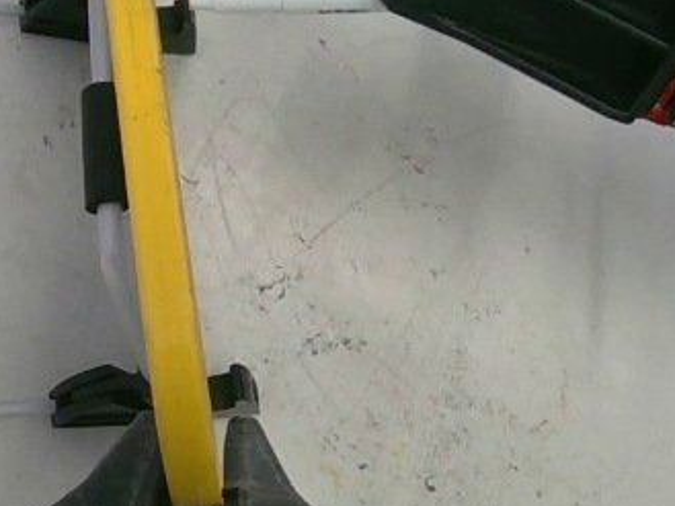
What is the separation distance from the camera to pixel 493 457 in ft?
1.241

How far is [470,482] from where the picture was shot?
36.7 centimetres

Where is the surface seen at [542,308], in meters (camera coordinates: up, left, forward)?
(-0.027, -0.095, 0.430)

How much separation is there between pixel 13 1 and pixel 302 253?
154 millimetres

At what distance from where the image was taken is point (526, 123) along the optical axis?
0.480 metres

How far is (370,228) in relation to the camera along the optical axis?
1.301 ft

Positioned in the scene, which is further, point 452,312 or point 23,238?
point 452,312

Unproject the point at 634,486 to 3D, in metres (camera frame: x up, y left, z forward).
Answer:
(-0.107, -0.135, 0.413)

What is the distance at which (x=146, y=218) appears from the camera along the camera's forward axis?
101 mm

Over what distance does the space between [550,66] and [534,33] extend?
1.1 centimetres

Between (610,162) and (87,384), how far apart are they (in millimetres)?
324

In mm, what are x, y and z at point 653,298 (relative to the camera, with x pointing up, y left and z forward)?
(-24, -160, 474)

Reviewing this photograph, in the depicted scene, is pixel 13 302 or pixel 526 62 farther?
pixel 13 302

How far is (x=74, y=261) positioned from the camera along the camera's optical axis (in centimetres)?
31.7

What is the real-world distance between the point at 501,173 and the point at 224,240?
0.163 m

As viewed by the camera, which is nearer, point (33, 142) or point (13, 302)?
point (13, 302)

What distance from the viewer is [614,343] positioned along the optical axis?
44.5 cm

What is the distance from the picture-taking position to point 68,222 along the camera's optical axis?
323mm

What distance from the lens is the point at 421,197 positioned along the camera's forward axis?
41.9 cm

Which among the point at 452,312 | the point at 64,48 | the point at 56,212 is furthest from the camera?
the point at 452,312

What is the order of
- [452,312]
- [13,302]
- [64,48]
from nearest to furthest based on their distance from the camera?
1. [13,302]
2. [64,48]
3. [452,312]

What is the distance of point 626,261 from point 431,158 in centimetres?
12.2

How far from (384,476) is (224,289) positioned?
0.096 meters
